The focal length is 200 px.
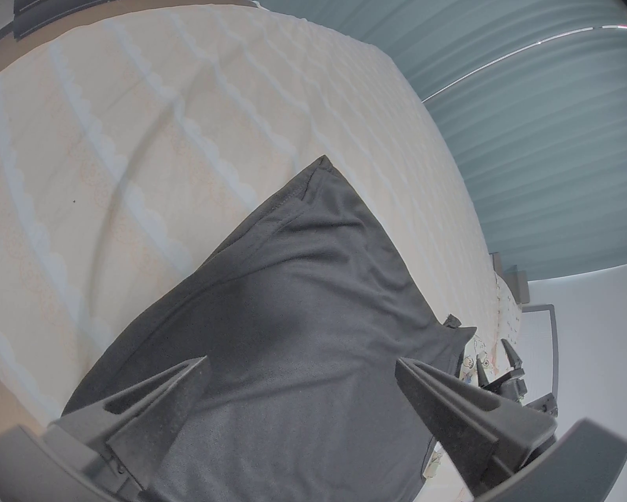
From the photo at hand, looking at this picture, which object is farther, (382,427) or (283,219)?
(382,427)

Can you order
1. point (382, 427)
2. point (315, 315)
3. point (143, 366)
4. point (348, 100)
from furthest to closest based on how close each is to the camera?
point (348, 100) > point (382, 427) > point (315, 315) > point (143, 366)

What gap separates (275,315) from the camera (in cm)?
16.1

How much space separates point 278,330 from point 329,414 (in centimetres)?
11.1

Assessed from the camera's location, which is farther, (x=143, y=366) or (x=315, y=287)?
(x=315, y=287)

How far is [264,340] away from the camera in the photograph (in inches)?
5.92

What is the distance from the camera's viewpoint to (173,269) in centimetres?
12.2

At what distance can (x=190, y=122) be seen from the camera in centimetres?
14.6

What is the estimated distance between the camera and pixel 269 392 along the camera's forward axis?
142 millimetres

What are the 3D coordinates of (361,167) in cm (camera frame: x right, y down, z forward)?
(7.0, -12.2, 28.8)

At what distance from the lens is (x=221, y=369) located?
0.12 m

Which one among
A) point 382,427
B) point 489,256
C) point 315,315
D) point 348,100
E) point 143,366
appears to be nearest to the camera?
point 143,366

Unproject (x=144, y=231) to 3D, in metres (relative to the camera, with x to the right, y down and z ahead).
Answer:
(-0.116, -0.015, 0.113)

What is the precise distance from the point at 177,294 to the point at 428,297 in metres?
0.39

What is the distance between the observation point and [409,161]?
429 mm

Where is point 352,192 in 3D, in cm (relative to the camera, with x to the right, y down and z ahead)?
(4.6, -7.0, 24.1)

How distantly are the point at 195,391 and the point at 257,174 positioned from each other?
0.564 ft

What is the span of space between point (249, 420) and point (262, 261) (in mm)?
131

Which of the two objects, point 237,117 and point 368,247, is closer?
point 237,117

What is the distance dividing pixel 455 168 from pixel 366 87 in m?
0.76

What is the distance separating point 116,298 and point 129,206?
2.50 inches

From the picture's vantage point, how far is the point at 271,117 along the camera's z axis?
0.667ft

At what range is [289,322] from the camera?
0.17m
